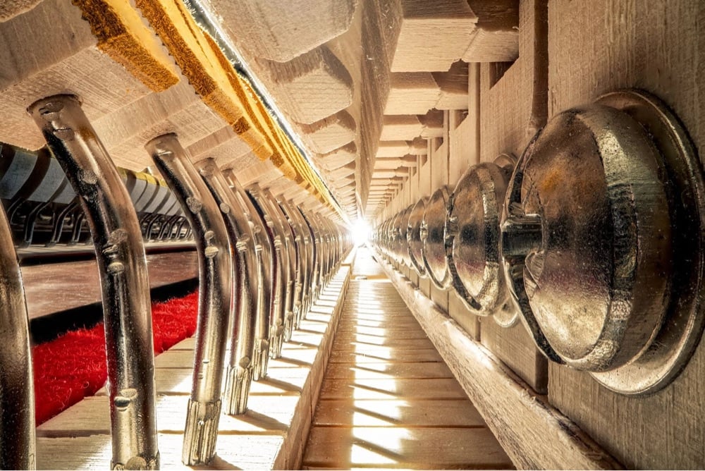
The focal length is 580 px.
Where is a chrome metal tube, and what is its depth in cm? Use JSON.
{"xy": [206, 295], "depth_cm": 5.2}
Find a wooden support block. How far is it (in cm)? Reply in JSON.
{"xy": [310, 84], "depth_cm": 6.0}
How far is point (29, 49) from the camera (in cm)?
3.4
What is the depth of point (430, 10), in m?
0.053
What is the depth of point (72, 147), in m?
0.038
